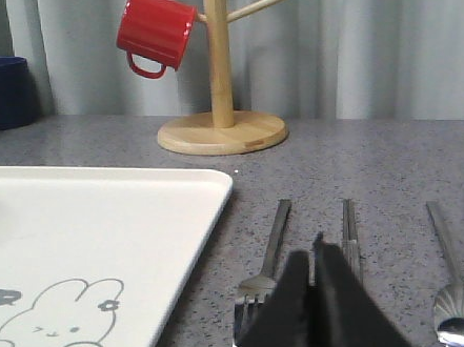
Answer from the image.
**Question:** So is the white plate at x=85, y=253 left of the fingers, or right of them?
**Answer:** Left

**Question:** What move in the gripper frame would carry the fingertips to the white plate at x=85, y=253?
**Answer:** Left: 15.4 cm, then down: 12.3 cm, then forward: 20.6 cm

